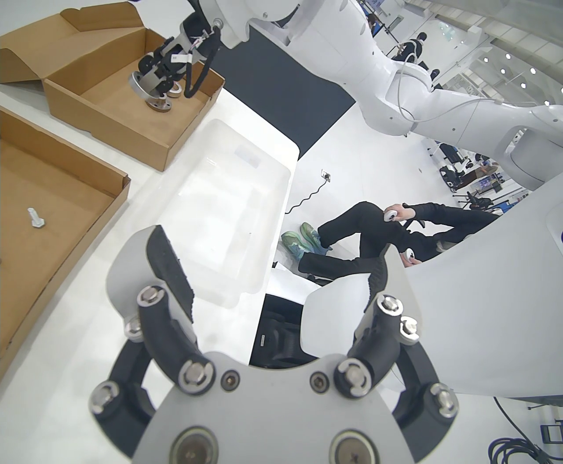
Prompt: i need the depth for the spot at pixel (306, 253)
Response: 131.1 cm, roughly.

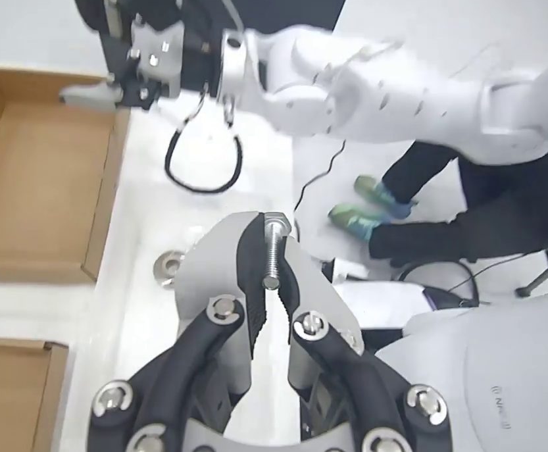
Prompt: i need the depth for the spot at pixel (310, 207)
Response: 140.5 cm, roughly.

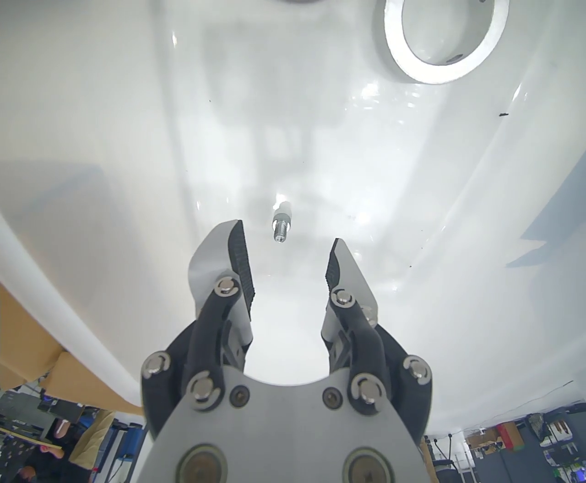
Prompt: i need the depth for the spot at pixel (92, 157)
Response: 13.1 cm, roughly.

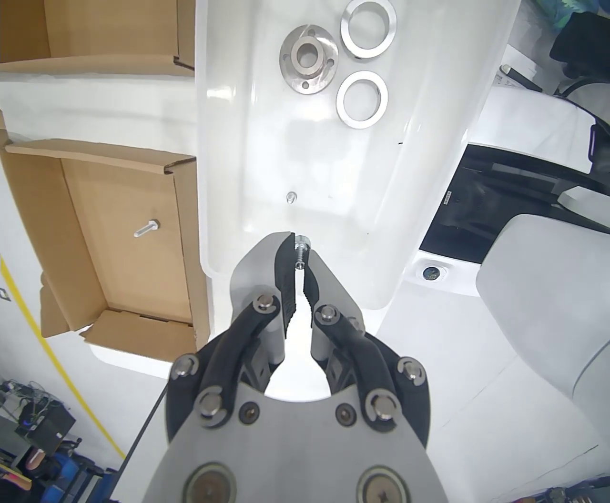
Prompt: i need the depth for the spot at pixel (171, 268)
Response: 35.9 cm, roughly.

